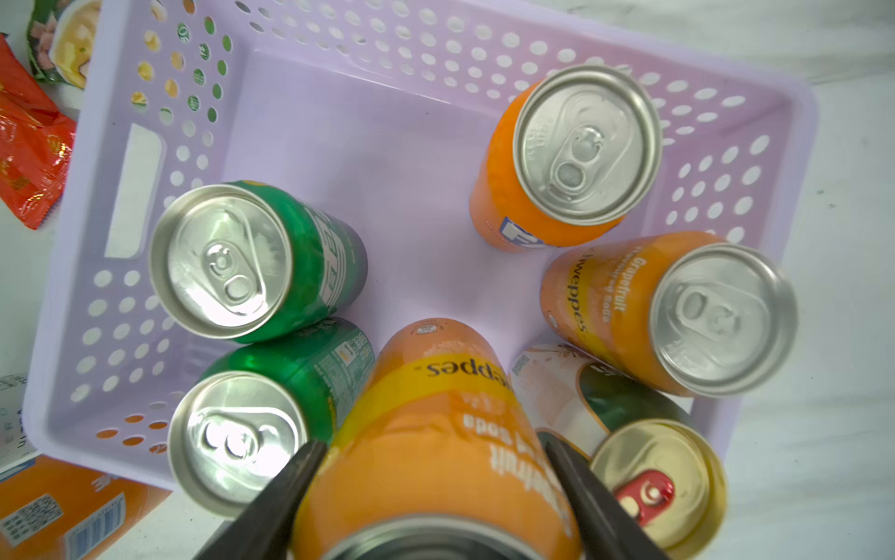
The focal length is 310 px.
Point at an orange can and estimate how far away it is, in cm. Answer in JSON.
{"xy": [570, 168], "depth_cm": 11.4}
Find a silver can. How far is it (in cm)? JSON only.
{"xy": [237, 430], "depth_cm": 11.8}
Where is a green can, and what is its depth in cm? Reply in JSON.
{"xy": [259, 265], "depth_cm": 11.7}
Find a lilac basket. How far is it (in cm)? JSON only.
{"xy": [346, 101], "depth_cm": 22.4}
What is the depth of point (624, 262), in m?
0.14
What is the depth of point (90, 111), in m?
0.15
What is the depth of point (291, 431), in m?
0.12
